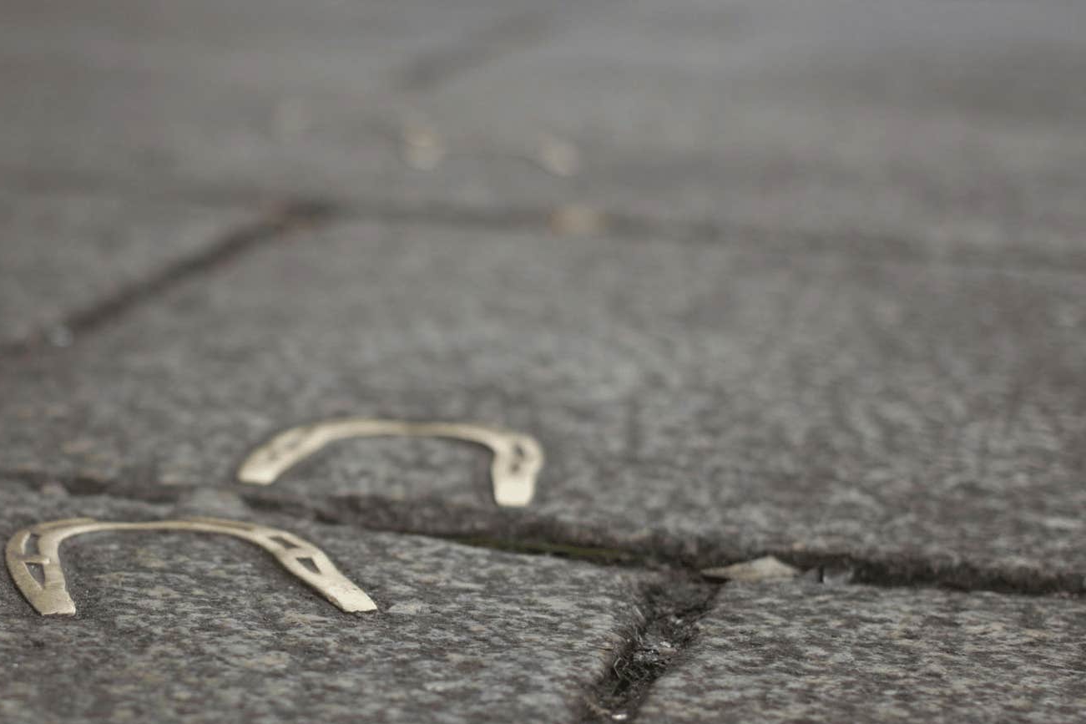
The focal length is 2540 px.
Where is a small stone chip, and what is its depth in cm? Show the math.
Location: (755, 570)
Edge pixels: (702, 574), (800, 570)
Size in pixels = sqrt((800 - 702)**2 + (574 - 570)**2) = 98 px
Physical size ~ 3.1 cm
Distance from the camera = focal length * physical size / size in pixels = 2540 * 3.1 / 98 = 80.3 cm
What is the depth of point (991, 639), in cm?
74.1
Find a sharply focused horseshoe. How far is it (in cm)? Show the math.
Location: (263, 536)
Edge pixels: (6, 553), (371, 600)
Size in pixels = sqrt((371 - 6)**2 + (600 - 553)**2) = 368 px
Physical size ~ 11.4 cm
Distance from the camera = focal length * physical size / size in pixels = 2540 * 11.4 / 368 = 78.7 cm
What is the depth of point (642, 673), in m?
0.724
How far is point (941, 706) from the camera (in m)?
0.697
